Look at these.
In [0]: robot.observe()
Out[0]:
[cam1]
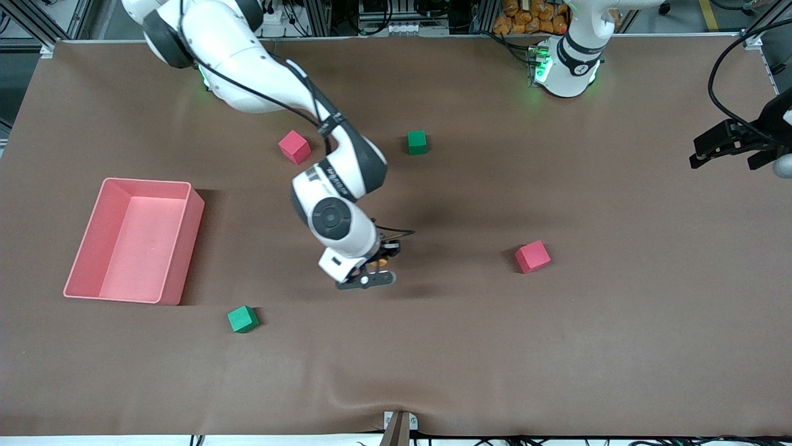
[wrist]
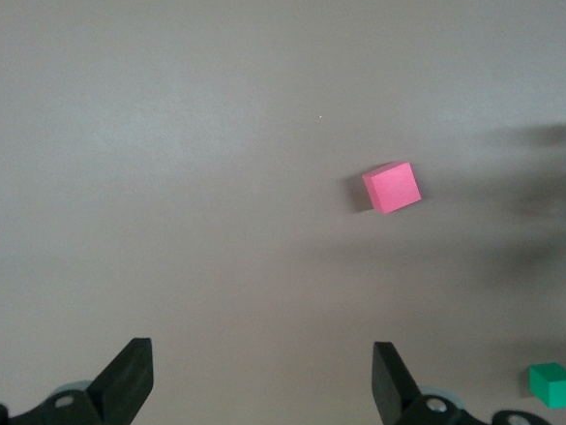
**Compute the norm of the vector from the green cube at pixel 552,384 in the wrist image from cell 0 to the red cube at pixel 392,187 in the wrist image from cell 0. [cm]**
The red cube at pixel 392,187 in the wrist image from cell 0 lies at a distance from the green cube at pixel 552,384 in the wrist image from cell 0 of about 43.5 cm.

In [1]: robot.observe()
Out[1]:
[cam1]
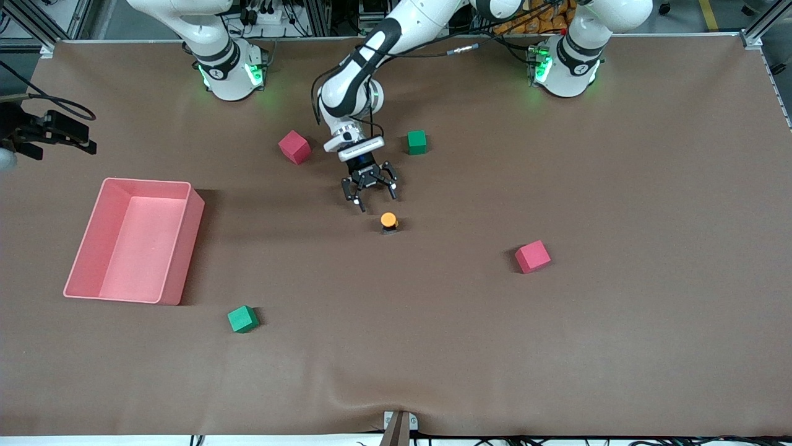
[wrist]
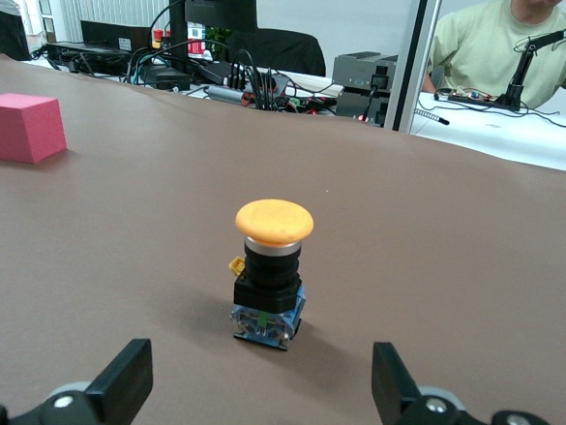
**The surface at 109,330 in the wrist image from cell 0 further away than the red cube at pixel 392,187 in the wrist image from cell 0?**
Yes.

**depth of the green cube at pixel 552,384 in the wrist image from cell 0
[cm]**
Along the camera's viewing axis, the green cube at pixel 552,384 in the wrist image from cell 0 is 60.5 cm out.

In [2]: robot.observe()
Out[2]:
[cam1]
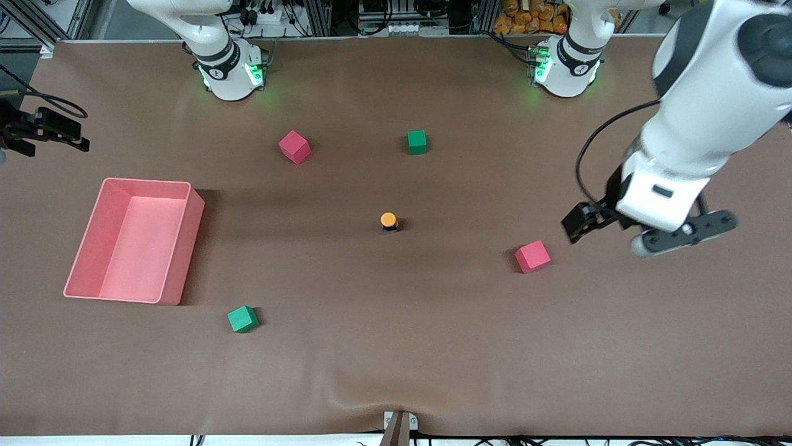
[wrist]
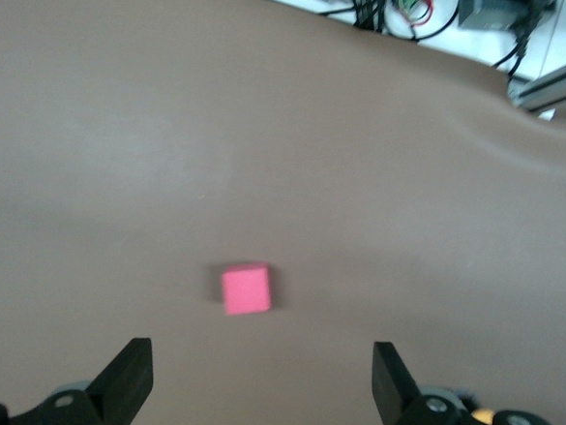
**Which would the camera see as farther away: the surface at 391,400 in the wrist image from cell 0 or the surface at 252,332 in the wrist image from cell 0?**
Between the surface at 252,332 in the wrist image from cell 0 and the surface at 391,400 in the wrist image from cell 0, the one that lies farther from the camera is the surface at 252,332 in the wrist image from cell 0.

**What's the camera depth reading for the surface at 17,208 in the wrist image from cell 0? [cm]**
In camera coordinates, the surface at 17,208 in the wrist image from cell 0 has a depth of 61.1 cm.

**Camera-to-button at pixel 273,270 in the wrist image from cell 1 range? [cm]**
The range from the camera to the button at pixel 273,270 in the wrist image from cell 1 is 18.2 cm.

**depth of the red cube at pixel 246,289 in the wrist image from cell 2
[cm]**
The red cube at pixel 246,289 in the wrist image from cell 2 lies at roughly 52.2 cm from the camera.

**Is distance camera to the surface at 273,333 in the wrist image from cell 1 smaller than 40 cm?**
Yes.

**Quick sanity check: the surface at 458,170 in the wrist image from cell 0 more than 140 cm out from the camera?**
No.

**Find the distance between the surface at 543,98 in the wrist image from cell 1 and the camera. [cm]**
The surface at 543,98 in the wrist image from cell 1 sits 143.3 cm from the camera.

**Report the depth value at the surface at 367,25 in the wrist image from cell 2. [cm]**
The surface at 367,25 in the wrist image from cell 2 appears at a camera distance of 57.5 cm.

